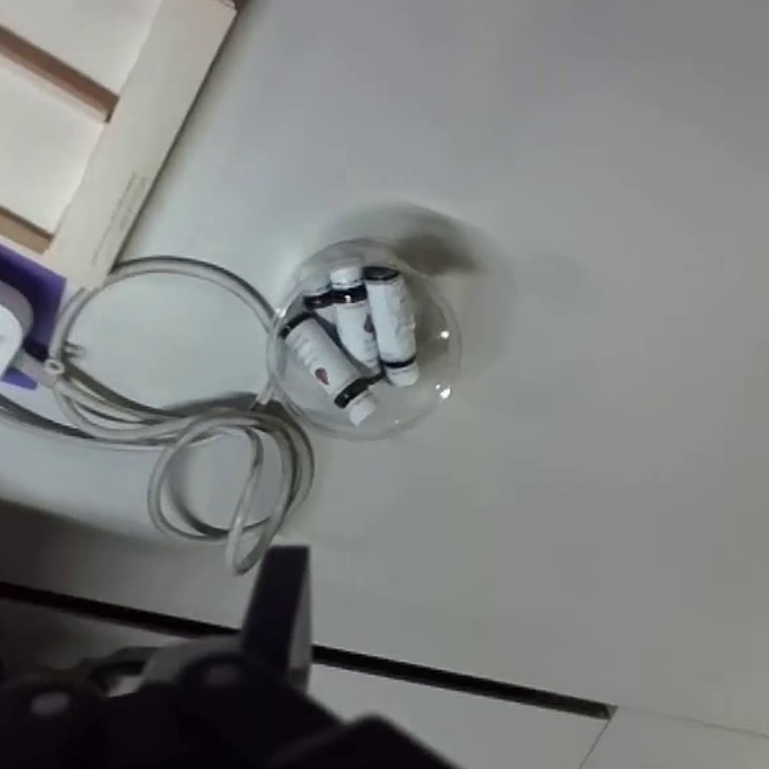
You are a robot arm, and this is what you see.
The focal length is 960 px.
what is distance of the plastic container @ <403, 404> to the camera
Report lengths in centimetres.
66.0 cm
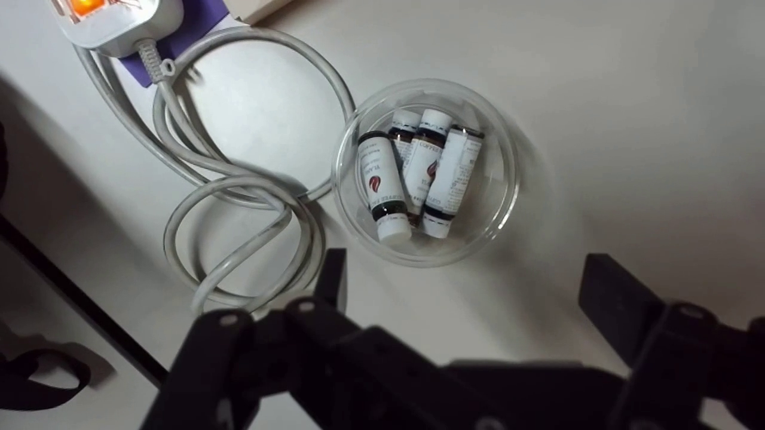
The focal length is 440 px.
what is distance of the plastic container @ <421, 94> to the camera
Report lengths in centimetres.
33.5 cm
